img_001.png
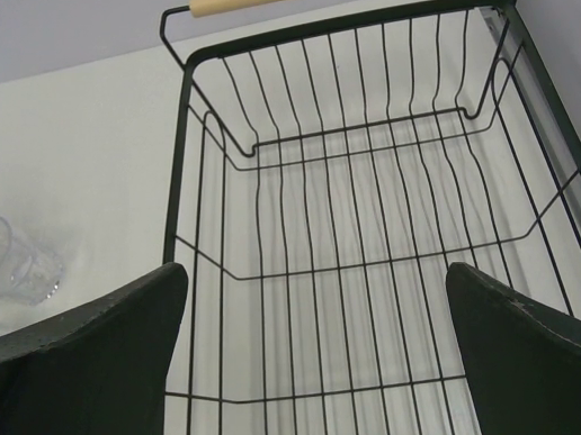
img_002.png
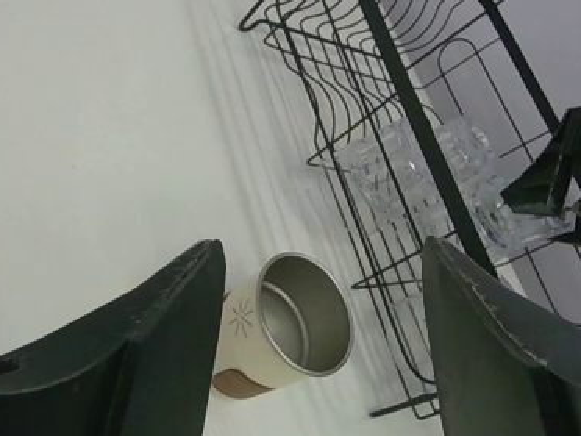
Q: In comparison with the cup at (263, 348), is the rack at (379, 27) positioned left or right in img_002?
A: Right.
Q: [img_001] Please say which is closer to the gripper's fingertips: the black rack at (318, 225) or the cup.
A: The black rack.
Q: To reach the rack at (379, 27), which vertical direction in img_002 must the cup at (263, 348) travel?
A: Up.
